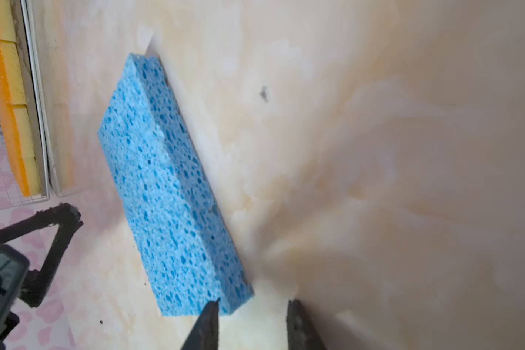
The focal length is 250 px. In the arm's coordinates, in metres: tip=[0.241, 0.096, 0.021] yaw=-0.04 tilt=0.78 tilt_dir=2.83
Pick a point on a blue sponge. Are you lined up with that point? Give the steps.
Blue sponge: at (184, 240)
Where the gripper would land if it went straight down: (271, 296)
Error right in the picture ≈ -0.040 m
Error up in the picture ≈ 0.014 m
Picture right, in the arm's axes = (cos(yaw), sin(yaw)) = (cos(-0.04), sin(-0.04)) = (0.999, -0.040)
Picture up, in the arm's axes = (-sin(yaw), cos(yaw)) = (0.040, 0.999)
Move = error right × picture right + error up × picture up = -0.040 × (0.999, -0.040) + 0.014 × (0.040, 0.999) = (-0.039, 0.016) m
New position = tip + move = (0.241, 0.096) + (-0.039, 0.016) = (0.202, 0.112) m
Distance to move = √((-0.039)² + 0.016²) = 0.042 m
Lined up (within 0.02 m)? 0.042 ≥ 0.02, so no
